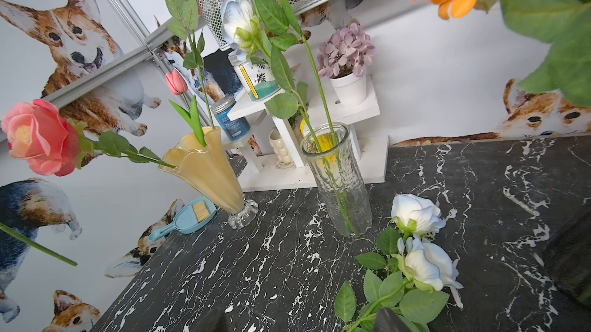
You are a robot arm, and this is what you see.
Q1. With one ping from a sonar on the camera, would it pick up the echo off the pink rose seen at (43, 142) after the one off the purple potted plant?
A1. No.

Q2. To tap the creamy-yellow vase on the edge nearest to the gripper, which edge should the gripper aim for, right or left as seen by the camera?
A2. Right.

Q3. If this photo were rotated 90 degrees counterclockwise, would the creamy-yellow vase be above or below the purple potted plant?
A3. Below.

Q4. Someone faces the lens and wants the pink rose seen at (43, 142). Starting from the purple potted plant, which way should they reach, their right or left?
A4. Right.

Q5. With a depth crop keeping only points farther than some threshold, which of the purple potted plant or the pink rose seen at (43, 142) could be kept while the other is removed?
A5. The purple potted plant.

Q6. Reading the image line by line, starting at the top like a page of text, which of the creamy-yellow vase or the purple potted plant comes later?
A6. The creamy-yellow vase.

